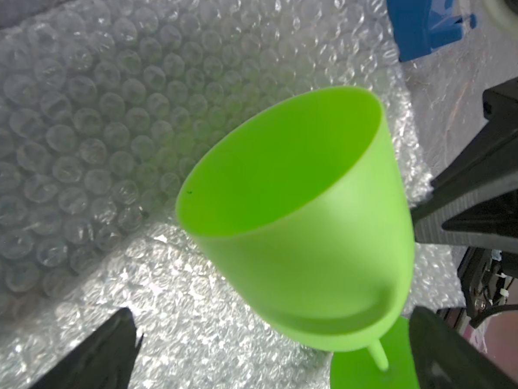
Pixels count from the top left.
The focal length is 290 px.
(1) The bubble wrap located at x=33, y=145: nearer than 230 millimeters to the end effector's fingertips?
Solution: yes
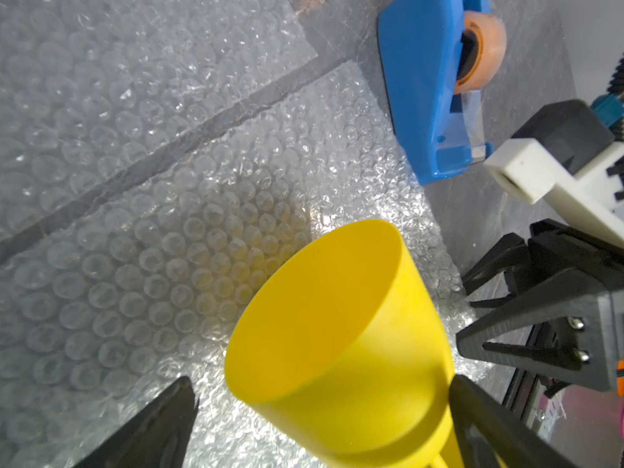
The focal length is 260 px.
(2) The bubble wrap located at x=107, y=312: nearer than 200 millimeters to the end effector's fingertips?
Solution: yes
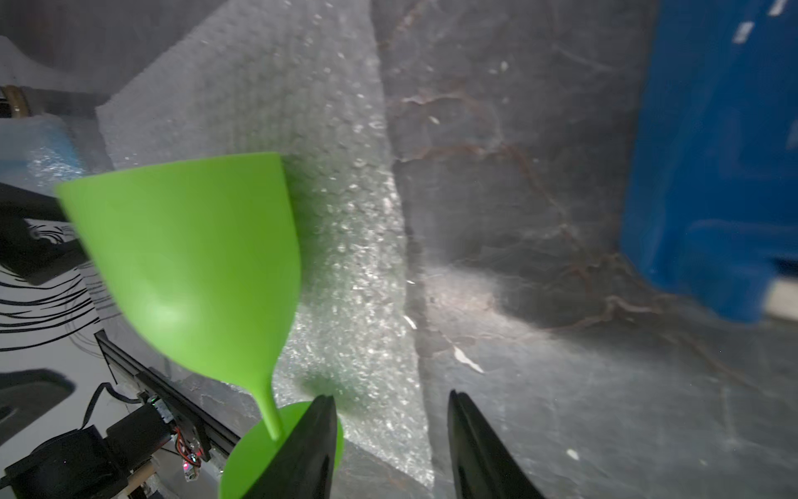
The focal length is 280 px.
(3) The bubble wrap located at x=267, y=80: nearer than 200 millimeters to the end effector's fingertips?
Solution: yes
